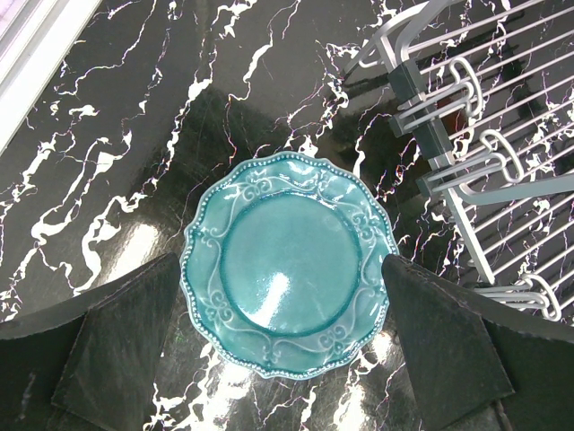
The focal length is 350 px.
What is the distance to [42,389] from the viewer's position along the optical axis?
0.06 metres

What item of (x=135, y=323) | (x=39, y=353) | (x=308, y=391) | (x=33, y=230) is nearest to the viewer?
(x=39, y=353)

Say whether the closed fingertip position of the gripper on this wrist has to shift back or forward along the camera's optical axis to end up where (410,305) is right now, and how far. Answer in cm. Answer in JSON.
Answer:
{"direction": "back", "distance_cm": 2.9}

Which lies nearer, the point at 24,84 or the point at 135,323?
the point at 135,323

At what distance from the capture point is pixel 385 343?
360 millimetres

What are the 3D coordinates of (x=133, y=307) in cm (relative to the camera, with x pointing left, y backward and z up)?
(4.5, -10.1, -2.6)

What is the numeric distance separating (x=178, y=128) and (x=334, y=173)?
0.15 metres

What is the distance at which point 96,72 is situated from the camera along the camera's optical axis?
0.31 meters

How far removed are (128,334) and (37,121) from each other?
28.8cm

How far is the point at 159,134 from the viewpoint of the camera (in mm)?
322

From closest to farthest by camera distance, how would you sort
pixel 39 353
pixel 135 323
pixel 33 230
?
pixel 39 353 < pixel 135 323 < pixel 33 230

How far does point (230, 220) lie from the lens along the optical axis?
1.052 feet

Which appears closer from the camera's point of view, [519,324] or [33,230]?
[519,324]

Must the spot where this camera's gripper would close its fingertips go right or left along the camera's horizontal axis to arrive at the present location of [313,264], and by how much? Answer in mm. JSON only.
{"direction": "right", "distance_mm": 26}

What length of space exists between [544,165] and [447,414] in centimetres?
44.8

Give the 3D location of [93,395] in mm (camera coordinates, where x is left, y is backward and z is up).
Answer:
(45, -81, -41)

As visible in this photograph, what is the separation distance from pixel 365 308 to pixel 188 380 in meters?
0.18

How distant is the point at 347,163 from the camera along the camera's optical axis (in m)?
0.36

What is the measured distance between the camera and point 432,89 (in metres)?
0.40

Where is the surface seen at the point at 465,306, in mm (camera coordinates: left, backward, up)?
(-46, -89, -23)

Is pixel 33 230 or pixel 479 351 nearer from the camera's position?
pixel 479 351

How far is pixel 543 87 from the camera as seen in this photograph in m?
0.44

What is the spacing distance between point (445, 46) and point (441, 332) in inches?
16.22

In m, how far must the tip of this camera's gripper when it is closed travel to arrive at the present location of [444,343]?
0.07

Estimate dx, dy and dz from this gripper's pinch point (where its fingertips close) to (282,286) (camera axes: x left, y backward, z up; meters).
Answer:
(0.003, -0.184, -0.045)

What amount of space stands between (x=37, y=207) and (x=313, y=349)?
27.3cm

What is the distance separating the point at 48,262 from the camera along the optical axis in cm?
29.3
